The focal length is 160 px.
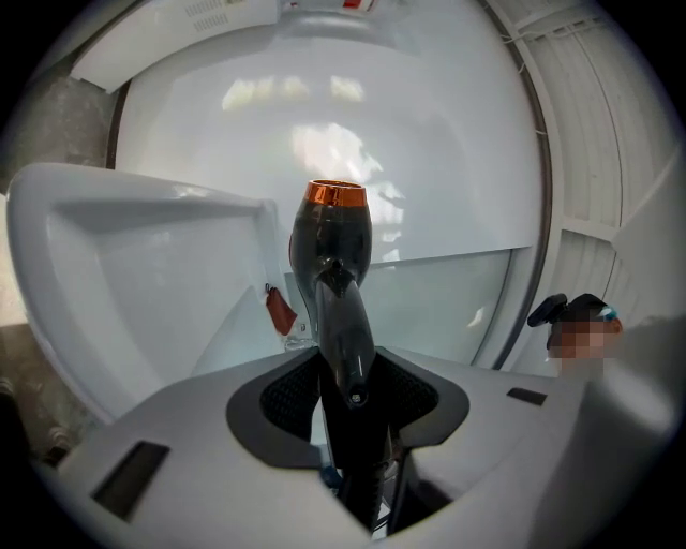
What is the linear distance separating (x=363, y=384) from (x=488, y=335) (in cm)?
227.5

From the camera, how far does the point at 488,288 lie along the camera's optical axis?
1.19 metres

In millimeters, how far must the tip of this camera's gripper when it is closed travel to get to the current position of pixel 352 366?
21

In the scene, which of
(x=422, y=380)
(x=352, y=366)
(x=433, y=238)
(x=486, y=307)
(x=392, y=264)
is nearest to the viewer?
(x=422, y=380)

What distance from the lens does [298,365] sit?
0.275 feet

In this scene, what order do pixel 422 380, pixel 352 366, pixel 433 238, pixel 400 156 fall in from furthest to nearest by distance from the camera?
pixel 433 238 → pixel 400 156 → pixel 352 366 → pixel 422 380

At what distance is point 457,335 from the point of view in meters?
1.28

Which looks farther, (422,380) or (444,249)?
(444,249)

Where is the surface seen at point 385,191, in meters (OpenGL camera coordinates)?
(0.150, 0.294, -0.544)

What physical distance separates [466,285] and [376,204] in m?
1.05

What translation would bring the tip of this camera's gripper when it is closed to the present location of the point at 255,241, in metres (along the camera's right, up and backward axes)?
(-0.272, 0.143, -0.334)

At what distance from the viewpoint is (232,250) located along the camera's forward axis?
0.999 feet

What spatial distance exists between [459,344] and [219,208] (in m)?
1.99

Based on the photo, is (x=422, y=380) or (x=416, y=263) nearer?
(x=422, y=380)

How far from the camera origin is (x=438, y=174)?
56.8 centimetres

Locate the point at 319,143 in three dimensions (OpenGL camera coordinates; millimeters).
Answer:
(-80, 427, -450)

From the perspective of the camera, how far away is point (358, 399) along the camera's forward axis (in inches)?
3.19

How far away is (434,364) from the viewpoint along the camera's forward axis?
0.08 m

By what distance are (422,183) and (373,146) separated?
24.4 centimetres

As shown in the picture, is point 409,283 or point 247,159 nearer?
point 247,159

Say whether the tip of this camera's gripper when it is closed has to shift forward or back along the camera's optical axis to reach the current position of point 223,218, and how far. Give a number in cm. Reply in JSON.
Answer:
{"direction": "forward", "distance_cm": 15.0}

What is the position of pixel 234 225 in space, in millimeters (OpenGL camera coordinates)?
(-241, 102, -308)

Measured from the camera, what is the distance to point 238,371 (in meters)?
0.07

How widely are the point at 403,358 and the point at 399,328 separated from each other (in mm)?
1062

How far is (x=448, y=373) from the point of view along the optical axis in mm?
65

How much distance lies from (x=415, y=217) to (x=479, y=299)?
1212 mm

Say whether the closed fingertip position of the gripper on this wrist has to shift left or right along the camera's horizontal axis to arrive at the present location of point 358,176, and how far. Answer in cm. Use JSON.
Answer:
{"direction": "right", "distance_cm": 4.2}
